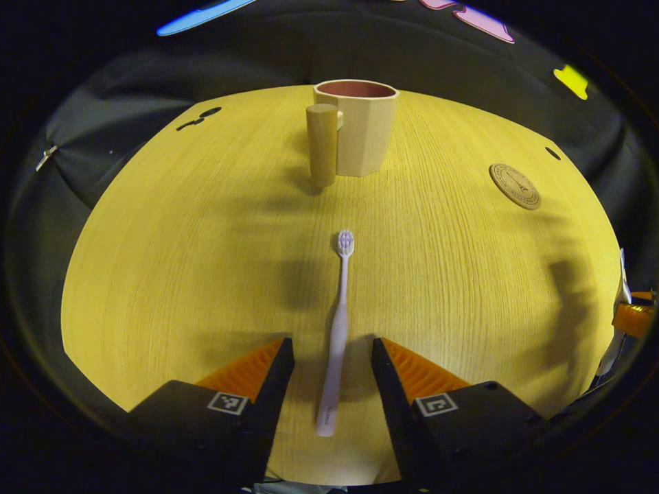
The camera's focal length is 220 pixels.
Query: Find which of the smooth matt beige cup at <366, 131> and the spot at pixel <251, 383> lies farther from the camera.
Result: The smooth matt beige cup at <366, 131>.
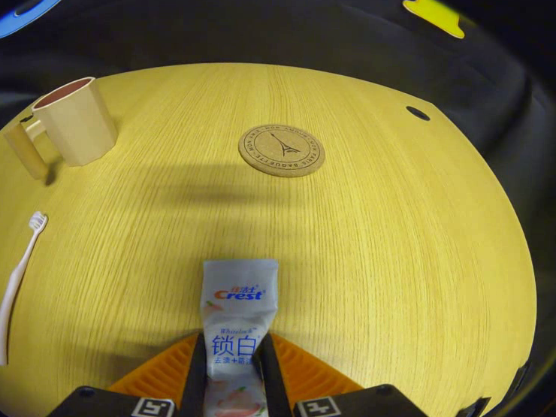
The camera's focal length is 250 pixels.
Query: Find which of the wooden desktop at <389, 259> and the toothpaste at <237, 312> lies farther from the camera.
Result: The wooden desktop.
